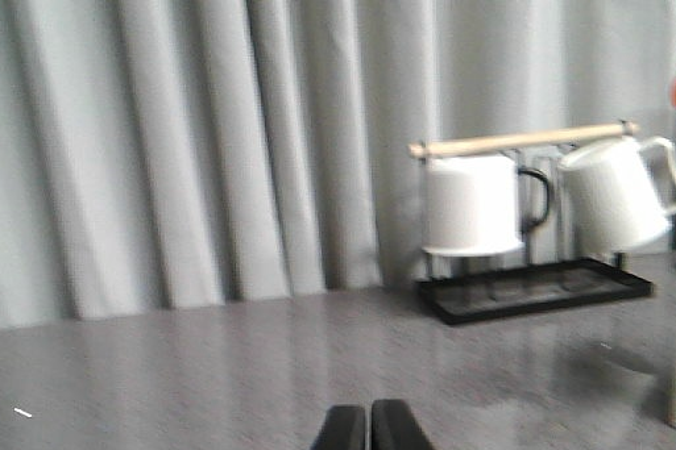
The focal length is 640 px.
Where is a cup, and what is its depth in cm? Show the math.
Pixel: (621, 211)
Edges: (611, 138), (644, 244)
Size in the image = sqrt((644 - 611)**2 + (244 - 138)**2) = 111 px
Actual size ~ 11.0 cm
Depth = focal length * actual size / size in the image = 640 * 11.0 / 111 = 63.4 cm
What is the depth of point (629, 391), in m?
0.49
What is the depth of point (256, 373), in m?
0.58
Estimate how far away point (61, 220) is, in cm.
74.0
